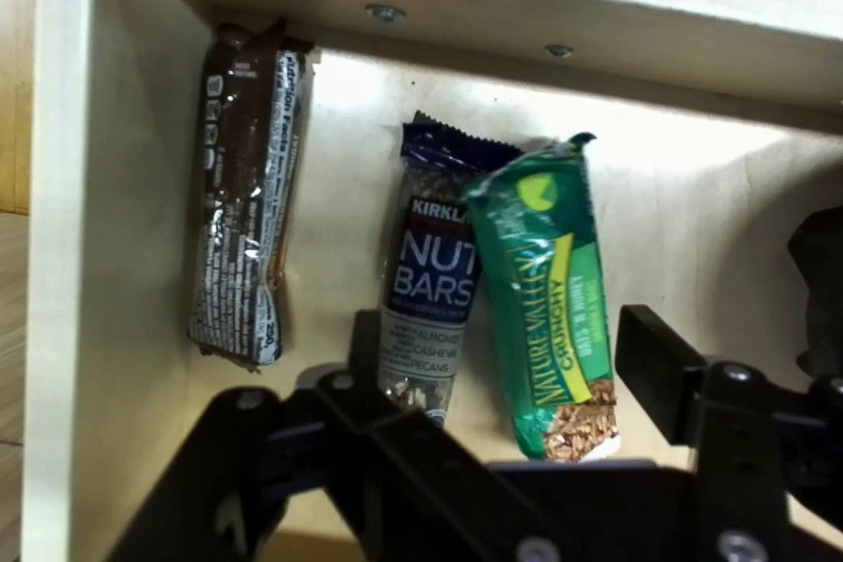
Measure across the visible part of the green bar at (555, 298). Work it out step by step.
True span ≈ 4.2 cm
Endpoints: (489, 304), (605, 295)
Span in the image = √((605 - 489)² + (304 - 295)²) = 116 px
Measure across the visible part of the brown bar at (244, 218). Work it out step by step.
True span ≈ 12.1 cm
Endpoints: (230, 358), (265, 31)
Span in the image = √((265 - 230)² + (358 - 31)²) = 329 px
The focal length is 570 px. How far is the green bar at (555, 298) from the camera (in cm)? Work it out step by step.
Depth = focal length · true span / span in the image = 570 · 4.2 / 116 = 20.6 cm
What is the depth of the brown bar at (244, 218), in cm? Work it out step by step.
Depth = focal length · true span / span in the image = 570 · 12.1 / 329 = 21.0 cm
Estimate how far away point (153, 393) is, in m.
0.213
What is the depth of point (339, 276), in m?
0.239
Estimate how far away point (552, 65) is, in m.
0.220
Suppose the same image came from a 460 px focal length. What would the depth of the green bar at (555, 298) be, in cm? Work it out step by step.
Depth = focal length · true span / span in the image = 460 · 4.2 / 116 = 16.7 cm
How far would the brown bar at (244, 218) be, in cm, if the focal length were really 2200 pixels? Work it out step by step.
Depth = focal length · true span / span in the image = 2200 · 12.1 / 329 = 80.9 cm
